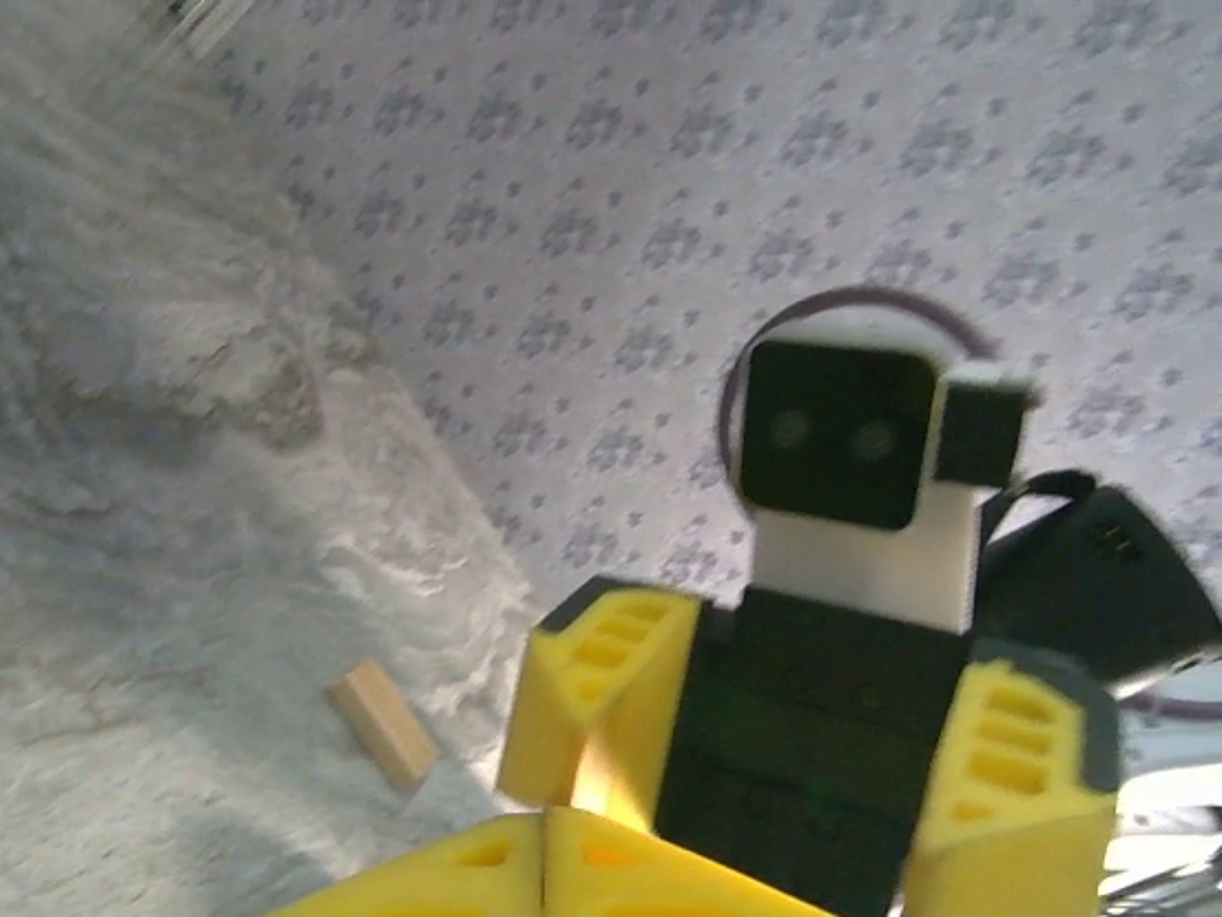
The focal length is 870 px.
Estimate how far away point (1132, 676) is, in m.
0.221
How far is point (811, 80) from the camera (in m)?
0.633
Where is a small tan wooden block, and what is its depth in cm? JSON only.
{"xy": [386, 725], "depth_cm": 41.5}
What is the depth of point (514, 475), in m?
0.736
